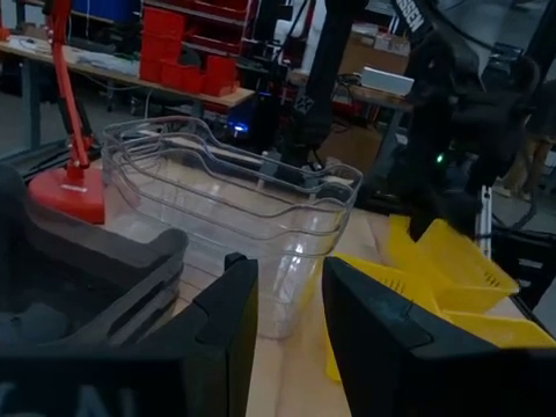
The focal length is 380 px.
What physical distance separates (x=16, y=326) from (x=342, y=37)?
2.043 ft

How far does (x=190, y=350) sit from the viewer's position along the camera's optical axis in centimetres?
5.6

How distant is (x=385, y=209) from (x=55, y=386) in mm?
801

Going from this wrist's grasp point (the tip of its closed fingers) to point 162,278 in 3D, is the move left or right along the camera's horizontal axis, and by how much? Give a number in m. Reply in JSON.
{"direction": "left", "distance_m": 0.084}

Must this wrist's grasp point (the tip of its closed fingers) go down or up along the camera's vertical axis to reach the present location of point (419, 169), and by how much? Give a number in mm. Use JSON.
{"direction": "up", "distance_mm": 73}

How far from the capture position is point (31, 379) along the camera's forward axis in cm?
3.2

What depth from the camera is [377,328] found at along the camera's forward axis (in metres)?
0.070

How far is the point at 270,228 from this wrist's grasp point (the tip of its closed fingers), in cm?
23.5

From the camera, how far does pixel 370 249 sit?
0.621 meters

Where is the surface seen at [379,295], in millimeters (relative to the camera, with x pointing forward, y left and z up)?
(80, -21, -19)

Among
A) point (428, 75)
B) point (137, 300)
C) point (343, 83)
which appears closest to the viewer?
point (137, 300)

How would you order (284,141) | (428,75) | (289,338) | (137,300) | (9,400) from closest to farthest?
(9,400)
(137,300)
(289,338)
(428,75)
(284,141)

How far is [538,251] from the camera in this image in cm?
79.9

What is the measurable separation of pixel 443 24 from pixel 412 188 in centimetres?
21.9

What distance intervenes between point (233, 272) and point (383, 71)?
8.723 feet

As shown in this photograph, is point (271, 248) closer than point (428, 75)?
Yes

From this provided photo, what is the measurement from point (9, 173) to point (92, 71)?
215.0 cm

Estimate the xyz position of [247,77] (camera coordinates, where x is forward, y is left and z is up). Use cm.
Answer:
(309.3, 25.6, 108.5)

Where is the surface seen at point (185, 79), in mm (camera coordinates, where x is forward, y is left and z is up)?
(2184, 543, 759)

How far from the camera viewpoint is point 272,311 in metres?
0.367

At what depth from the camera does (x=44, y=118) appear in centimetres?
327.3

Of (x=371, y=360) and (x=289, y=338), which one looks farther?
(x=289, y=338)

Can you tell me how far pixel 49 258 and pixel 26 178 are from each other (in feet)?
0.835

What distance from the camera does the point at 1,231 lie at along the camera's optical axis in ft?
1.039

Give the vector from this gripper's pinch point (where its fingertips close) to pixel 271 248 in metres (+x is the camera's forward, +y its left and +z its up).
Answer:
(0.239, 0.012, -0.017)

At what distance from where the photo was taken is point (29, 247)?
12.92 inches

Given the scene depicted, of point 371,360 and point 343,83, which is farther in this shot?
point 343,83
